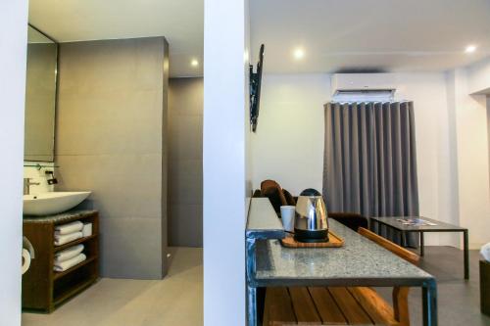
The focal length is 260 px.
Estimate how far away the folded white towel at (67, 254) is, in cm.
215.7
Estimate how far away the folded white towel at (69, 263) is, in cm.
213.3
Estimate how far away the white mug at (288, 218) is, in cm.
148.5
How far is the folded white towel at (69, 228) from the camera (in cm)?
214.5
